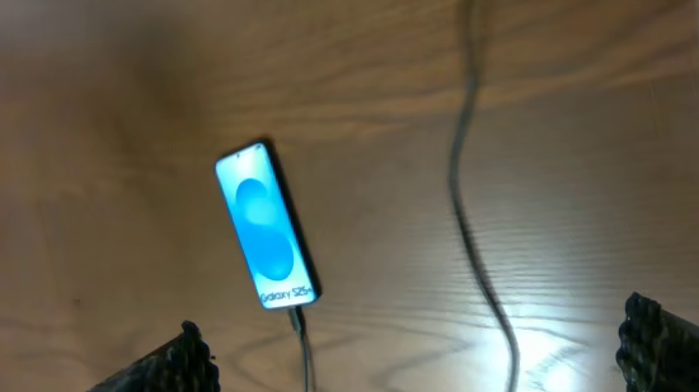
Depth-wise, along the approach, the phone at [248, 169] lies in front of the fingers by 11.3 inches.
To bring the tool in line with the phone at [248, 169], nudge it left.
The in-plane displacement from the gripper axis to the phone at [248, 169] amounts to 5.7 inches left and 2.4 inches down.
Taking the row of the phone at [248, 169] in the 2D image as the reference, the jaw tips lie below it.
